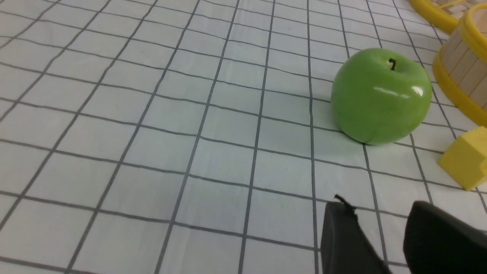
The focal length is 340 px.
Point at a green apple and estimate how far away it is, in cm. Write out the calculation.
Location: (381, 90)
Edge pixels: (335, 77), (423, 118)
Apparent size = sqrt((423 - 335)^2 + (118 - 77)^2) = 97 px
Real size: about 7.6 cm
Distance = focal length * real size / apparent size = 340 * 7.6 / 97 = 26.6 cm
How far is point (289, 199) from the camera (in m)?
0.249
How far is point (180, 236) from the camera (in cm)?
21.5
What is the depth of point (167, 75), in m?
0.319
